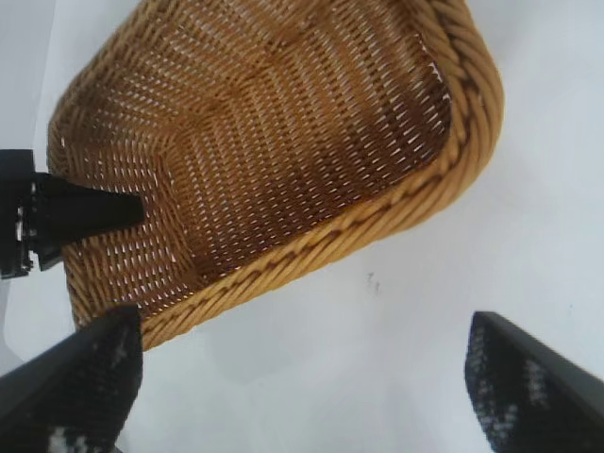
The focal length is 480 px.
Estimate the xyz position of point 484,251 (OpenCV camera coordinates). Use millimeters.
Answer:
(107, 20, 284)

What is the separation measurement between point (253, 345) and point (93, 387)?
297 millimetres

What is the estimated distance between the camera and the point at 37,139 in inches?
24.63

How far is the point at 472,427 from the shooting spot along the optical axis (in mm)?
282

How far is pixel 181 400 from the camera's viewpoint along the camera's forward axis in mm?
431

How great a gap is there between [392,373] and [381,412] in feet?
0.090

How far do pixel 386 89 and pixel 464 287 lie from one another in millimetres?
138

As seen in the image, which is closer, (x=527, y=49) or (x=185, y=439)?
(x=527, y=49)

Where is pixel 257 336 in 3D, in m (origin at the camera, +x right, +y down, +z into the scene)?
(-0.037, 0.095, 0.381)

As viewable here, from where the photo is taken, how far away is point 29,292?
1.976 ft

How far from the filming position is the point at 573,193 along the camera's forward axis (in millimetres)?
262

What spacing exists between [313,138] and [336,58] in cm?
5.8

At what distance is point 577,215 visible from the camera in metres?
0.260

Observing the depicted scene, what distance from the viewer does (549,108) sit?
27.1cm

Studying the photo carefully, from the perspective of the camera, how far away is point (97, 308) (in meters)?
0.311

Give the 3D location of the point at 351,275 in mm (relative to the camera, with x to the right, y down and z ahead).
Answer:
(34, 40, 335)

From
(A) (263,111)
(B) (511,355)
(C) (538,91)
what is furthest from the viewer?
(A) (263,111)

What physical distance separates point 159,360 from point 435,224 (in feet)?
0.962

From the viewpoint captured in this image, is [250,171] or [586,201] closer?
[586,201]

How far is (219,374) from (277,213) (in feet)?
0.491

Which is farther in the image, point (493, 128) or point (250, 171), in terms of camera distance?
point (250, 171)

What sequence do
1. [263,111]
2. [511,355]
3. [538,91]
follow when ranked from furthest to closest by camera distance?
[263,111] → [538,91] → [511,355]

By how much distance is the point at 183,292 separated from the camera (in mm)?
365
